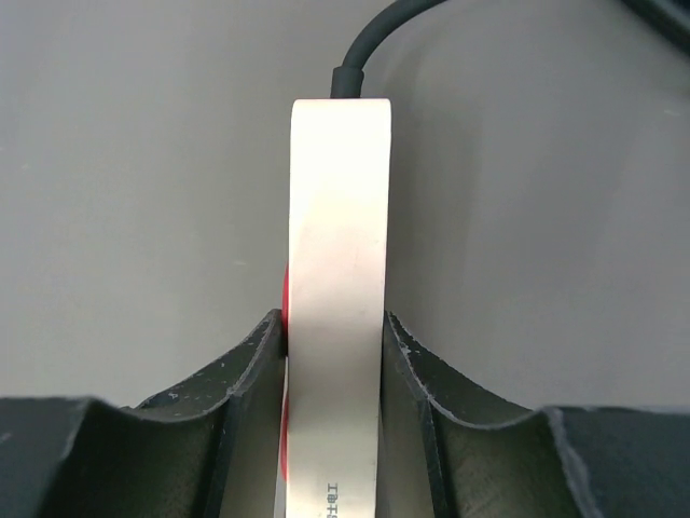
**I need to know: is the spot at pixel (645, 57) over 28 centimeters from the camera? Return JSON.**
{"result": false}

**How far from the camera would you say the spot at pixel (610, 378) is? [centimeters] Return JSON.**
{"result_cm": 15.6}

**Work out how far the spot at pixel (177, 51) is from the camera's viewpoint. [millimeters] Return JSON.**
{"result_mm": 169}

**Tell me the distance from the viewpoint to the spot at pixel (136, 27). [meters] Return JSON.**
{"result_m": 0.171}

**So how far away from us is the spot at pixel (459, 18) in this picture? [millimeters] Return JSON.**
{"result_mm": 151}

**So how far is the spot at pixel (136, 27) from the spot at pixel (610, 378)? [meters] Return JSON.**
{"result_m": 0.232}

